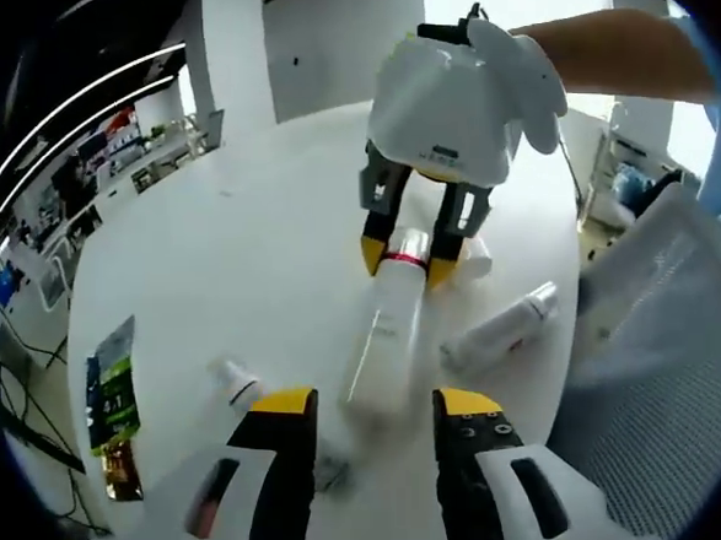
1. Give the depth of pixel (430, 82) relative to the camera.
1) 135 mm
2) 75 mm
2) 75 mm
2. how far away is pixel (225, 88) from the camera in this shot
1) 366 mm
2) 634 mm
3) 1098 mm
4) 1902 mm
4) 1902 mm
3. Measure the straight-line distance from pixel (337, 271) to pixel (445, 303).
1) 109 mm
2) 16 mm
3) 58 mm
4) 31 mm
1) 109 mm
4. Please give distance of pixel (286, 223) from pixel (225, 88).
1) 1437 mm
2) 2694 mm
2) 2694 mm
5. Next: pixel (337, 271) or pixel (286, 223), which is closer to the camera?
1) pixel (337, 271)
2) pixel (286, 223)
1) pixel (337, 271)
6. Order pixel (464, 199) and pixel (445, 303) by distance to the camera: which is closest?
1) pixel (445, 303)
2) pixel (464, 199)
2) pixel (464, 199)
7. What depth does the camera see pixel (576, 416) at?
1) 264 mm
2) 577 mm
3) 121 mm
3) 121 mm
